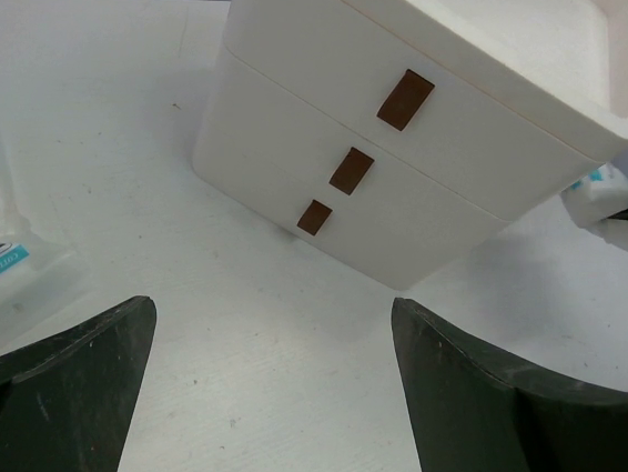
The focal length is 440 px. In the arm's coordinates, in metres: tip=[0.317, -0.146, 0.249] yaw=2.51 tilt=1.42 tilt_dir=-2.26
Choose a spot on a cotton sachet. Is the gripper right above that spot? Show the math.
Cotton sachet: at (604, 197)
Spot straight below the gripper: (178, 419)
Error right in the image: about 0.330 m
Error up in the image: about 0.183 m
Image right, in the arm's axes = (cos(yaw), sin(yaw)) = (cos(2.51), sin(2.51)) = (-0.807, 0.590)
Image up, in the arm's axes = (-sin(yaw), cos(yaw)) = (-0.590, -0.807)
Move = error right * image right + error up * image up = 0.330 * (-0.807, 0.590) + 0.183 * (-0.590, -0.807) = (-0.374, 0.047) m
Target = tip + move = (0.317, -0.146) + (-0.374, 0.047) = (-0.057, -0.099) m
Distance to move = sqrt((-0.374)^2 + 0.047^2) = 0.377 m
Lined up (within 0.02 m)? 0.377 >= 0.02, so no
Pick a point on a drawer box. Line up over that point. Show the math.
Drawer box: at (417, 110)
Spot straight below the gripper: (178, 419)
Error right in the image: about 0.106 m
Error up in the image: about 0.169 m
Image right, in the arm's axes = (cos(yaw), sin(yaw)) = (cos(2.51), sin(2.51)) = (-0.807, 0.590)
Image up, in the arm's axes = (-sin(yaw), cos(yaw)) = (-0.590, -0.807)
Move = error right * image right + error up * image up = 0.106 * (-0.807, 0.590) + 0.169 * (-0.590, -0.807) = (-0.185, -0.074) m
Target = tip + move = (0.317, -0.146) + (-0.185, -0.074) = (0.132, -0.220) m
Distance to move = sqrt((-0.185)^2 + (-0.074)^2) = 0.199 m
Lined up before moving (within 0.02 m)? 0.199 >= 0.02, so no
